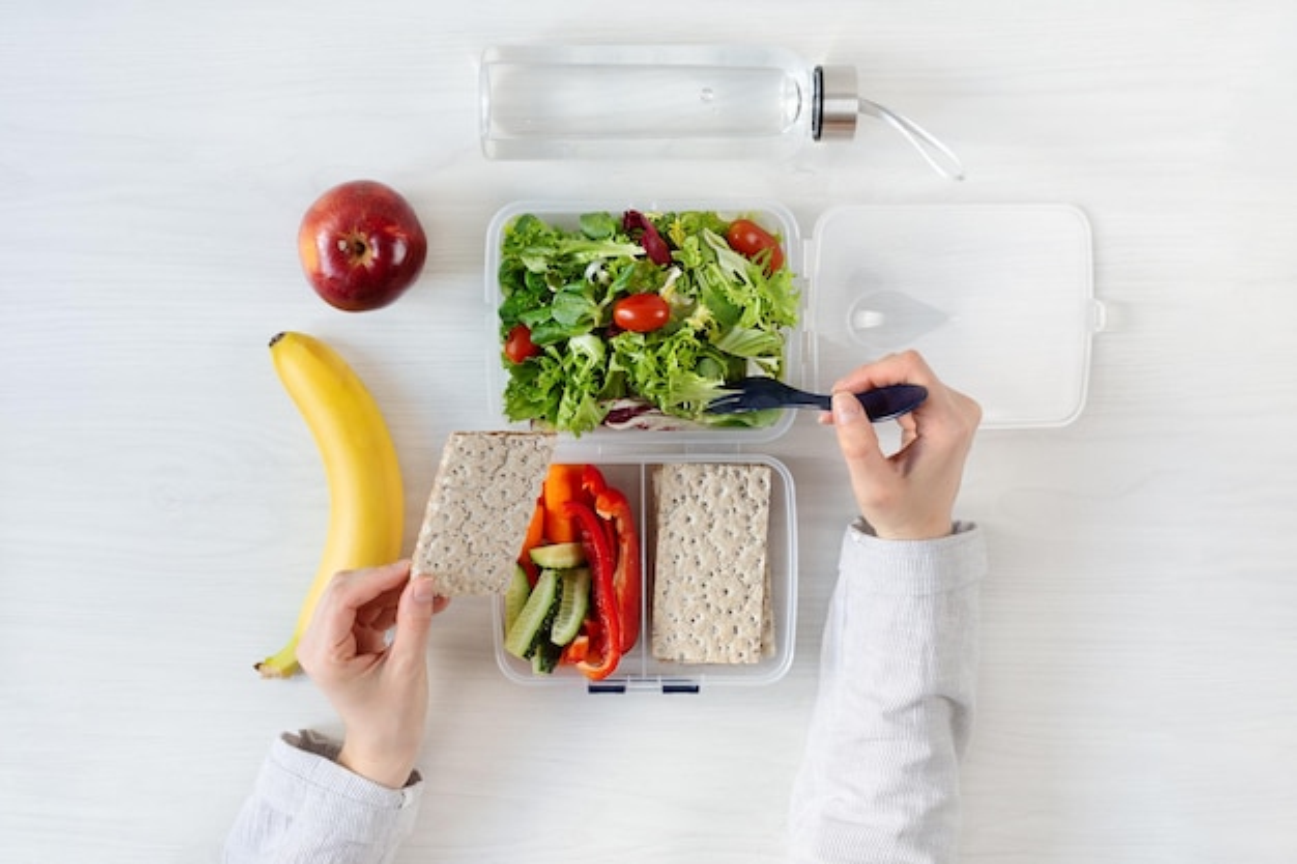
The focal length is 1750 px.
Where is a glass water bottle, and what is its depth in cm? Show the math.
Pixel: (672, 104)
Edges: (481, 96), (958, 162)
Size in the image = sqrt((958 - 481)^2 + (162 - 96)^2) = 482 px
True size ≈ 28.8 cm
Depth = focal length * true size / size in the image = 1750 * 28.8 / 482 = 104.6 cm
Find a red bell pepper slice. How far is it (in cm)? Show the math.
Pixel: (599, 593)
Edges: (583, 504), (608, 674)
Size in the image = sqrt((608 - 583)^2 + (674 - 504)^2) = 172 px
True size ≈ 9.9 cm
Depth = focal length * true size / size in the image = 1750 * 9.9 / 172 = 100.7 cm
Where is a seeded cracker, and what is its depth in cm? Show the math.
Pixel: (711, 562)
Edges: (707, 661), (715, 465)
Size in the image = sqrt((715 - 707)^2 + (661 - 465)^2) = 196 px
True size ≈ 11.5 cm
Depth = focal length * true size / size in the image = 1750 * 11.5 / 196 = 102.7 cm
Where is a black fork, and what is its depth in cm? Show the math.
Pixel: (800, 398)
Edges: (711, 400), (925, 398)
Size in the image = sqrt((925 - 711)^2 + (400 - 398)^2) = 214 px
True size ≈ 12.0 cm
Depth = focal length * true size / size in the image = 1750 * 12.0 / 214 = 98.1 cm
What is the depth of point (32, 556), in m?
1.05
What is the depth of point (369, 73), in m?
1.05
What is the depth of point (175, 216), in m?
1.05
